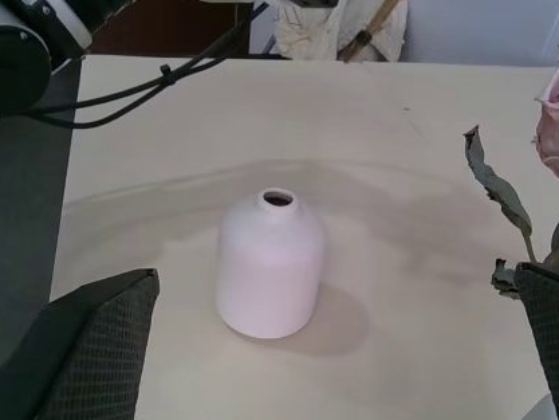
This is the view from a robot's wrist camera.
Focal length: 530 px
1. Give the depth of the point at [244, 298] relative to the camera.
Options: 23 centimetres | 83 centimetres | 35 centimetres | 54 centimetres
35 centimetres
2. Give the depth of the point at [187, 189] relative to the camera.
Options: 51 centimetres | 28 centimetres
51 centimetres
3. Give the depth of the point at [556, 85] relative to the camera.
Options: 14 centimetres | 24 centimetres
14 centimetres
